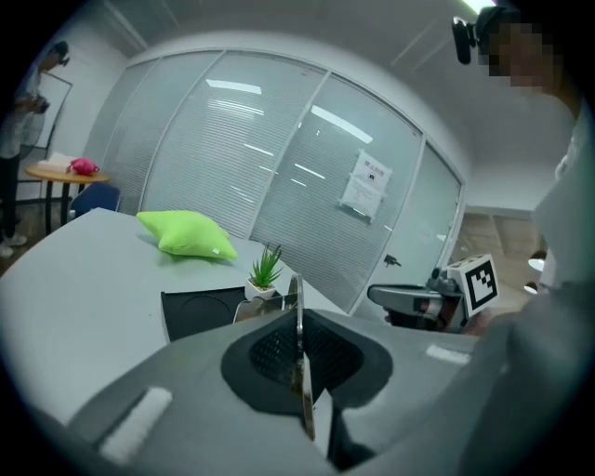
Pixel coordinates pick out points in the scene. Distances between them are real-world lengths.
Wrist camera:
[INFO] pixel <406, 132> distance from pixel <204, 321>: 177.4 cm
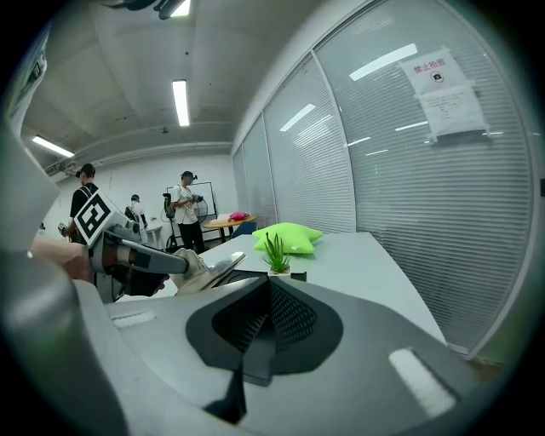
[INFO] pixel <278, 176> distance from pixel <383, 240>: 125.9 cm
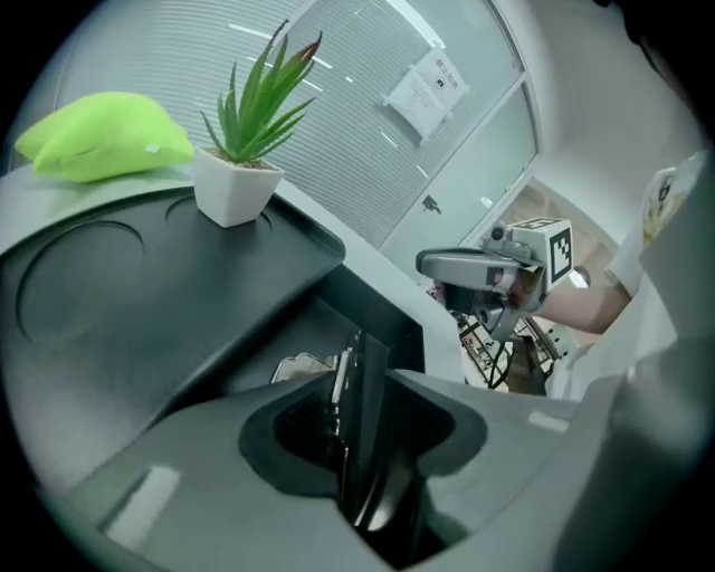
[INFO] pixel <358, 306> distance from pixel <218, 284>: 13.3 cm
